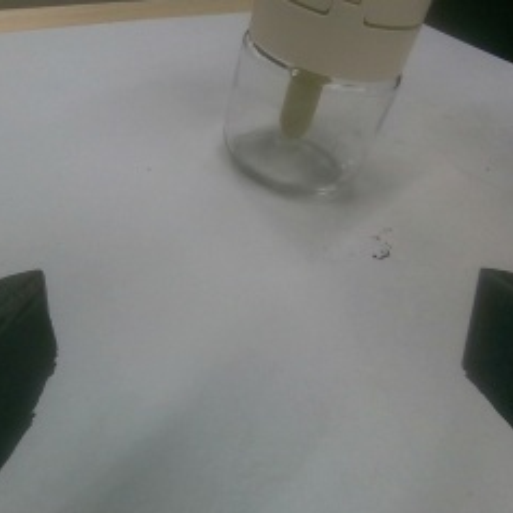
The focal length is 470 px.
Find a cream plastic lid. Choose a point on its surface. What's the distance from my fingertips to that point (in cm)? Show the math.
Where the fingertips would meet: pixel (255, 287), depth ≈ 11.2 cm
Cream plastic lid: pixel (340, 37), depth ≈ 19.9 cm
Forward = object depth - fingertip depth = 19.9 - 11.2 = 8.7 cm
Right of the fingertips ≈ 4.5 cm
Down from the fingertips ≈ -10.1 cm
Straight-line distance = √(forward² + right² + down²) = √(8.7² + 4.5² + (-10.1)²) = 14.1 cm
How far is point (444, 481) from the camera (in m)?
0.157
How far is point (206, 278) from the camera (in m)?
0.205
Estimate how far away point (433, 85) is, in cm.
42.9
